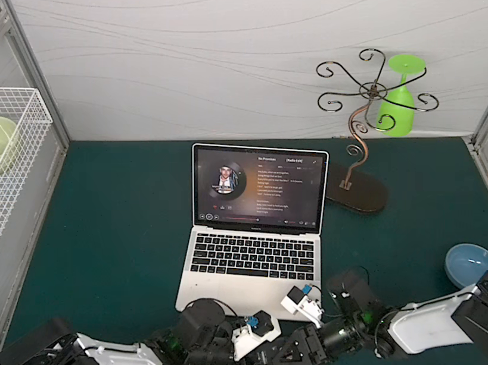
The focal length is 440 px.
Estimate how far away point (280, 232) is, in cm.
103.0
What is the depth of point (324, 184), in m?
0.988
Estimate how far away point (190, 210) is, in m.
1.033
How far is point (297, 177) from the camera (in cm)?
98.5
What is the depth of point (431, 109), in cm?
83.3
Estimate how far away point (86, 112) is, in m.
1.184
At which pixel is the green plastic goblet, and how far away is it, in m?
(396, 105), 0.861 m
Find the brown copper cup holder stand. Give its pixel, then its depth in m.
(376, 93), 0.887 m
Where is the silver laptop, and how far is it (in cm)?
(257, 240), 101.9 cm
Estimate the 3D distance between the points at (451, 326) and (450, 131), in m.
0.888
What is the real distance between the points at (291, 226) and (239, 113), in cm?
37.2
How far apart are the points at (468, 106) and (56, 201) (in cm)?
112.4
